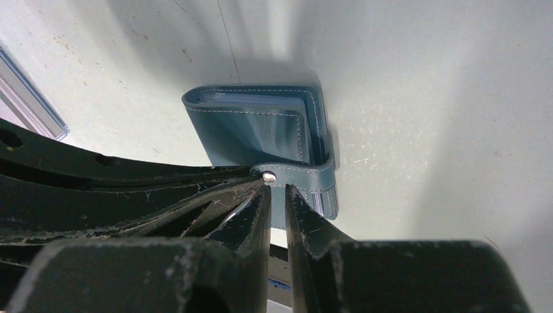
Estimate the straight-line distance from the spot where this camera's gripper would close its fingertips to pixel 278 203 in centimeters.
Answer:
3.1

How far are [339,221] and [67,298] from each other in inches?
7.34

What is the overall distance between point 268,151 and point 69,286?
12.6 centimetres

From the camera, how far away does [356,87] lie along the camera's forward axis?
128 millimetres

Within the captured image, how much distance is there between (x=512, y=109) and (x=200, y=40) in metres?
0.14

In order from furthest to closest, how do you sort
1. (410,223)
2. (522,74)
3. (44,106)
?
(44,106), (410,223), (522,74)

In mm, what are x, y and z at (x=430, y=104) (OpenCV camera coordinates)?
(66, -23, 120)

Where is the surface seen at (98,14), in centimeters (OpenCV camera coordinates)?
(-10.2, -8.1, 15.7)

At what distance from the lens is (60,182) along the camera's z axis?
99mm

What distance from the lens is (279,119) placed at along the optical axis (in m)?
0.14

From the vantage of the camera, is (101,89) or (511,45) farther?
(101,89)

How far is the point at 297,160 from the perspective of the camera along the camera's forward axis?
15.1 cm

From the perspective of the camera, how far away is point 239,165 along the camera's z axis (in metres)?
0.17

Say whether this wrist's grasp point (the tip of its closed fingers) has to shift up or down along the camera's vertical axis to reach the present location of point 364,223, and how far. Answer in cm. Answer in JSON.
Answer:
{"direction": "down", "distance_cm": 2.9}

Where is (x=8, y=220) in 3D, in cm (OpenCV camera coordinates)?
(-7.1, 1.6, 7.3)

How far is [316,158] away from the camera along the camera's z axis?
5.96 inches

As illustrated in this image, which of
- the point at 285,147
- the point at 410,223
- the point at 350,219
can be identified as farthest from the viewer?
the point at 350,219

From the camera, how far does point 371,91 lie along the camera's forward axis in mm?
127

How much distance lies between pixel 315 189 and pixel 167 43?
115mm

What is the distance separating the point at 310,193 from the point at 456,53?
96mm

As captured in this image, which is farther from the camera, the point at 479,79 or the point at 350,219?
the point at 350,219

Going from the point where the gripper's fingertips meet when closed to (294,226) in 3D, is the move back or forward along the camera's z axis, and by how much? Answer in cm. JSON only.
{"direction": "back", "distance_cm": 5.9}

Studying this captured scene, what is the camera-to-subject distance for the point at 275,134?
0.14 m

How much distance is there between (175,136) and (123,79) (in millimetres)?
51

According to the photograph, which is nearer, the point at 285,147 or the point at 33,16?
the point at 285,147

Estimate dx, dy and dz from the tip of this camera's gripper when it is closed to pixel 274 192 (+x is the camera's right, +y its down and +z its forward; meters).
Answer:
(-0.002, 0.004, 0.023)

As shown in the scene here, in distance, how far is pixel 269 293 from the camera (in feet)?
1.13
